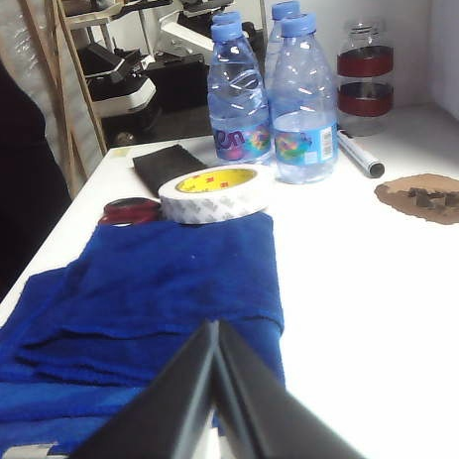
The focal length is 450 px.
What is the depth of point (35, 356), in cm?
32.1
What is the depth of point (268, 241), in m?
0.38
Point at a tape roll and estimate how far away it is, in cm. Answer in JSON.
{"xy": [228, 191], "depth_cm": 40.9}
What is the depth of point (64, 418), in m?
0.29
